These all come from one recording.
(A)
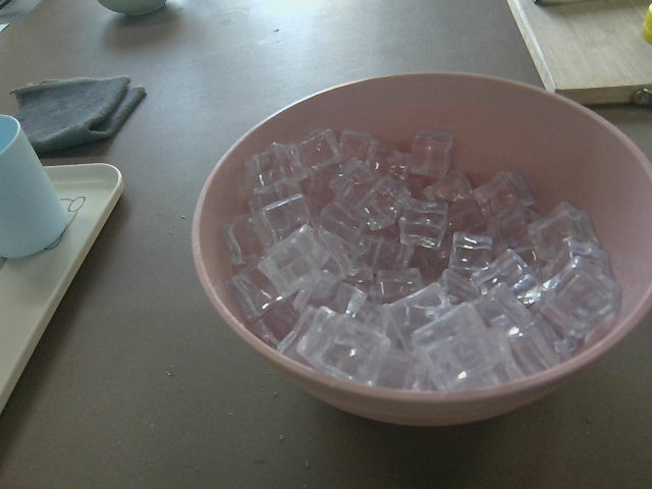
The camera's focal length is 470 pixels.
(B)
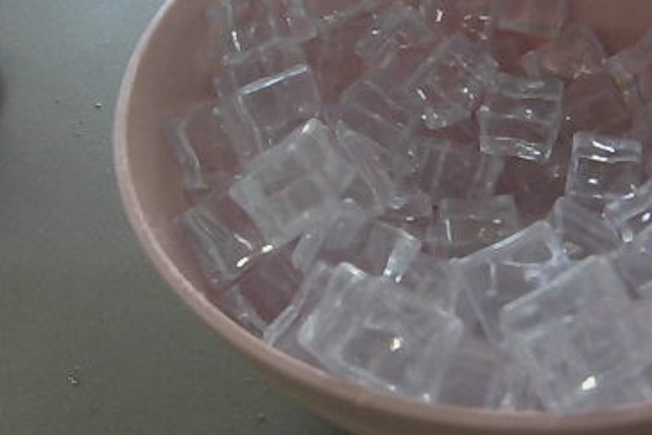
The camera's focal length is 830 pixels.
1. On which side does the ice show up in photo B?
right
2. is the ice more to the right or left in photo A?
right
